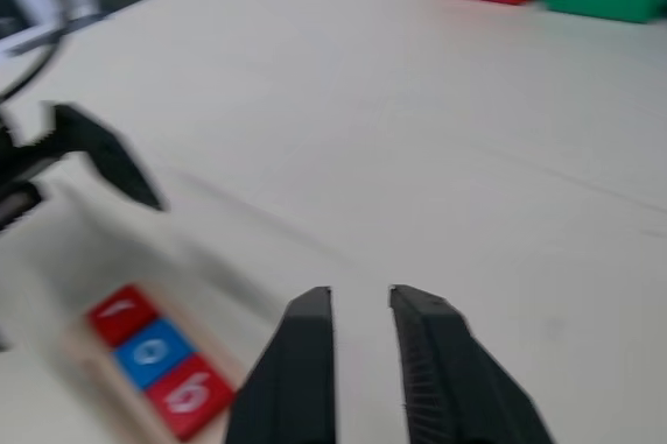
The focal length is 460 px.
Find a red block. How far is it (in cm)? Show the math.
Location: (123, 312)
Endpoints: (97, 333), (146, 298)
Size in the image = sqrt((146 - 97)^2 + (333 - 298)^2) = 60 px
Physical size: about 3.0 cm
Depth = focal length * physical size / size in the image = 460 * 3.0 / 60 = 23.0 cm
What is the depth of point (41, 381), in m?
0.239
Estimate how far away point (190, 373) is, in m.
0.215
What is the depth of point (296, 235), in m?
0.286
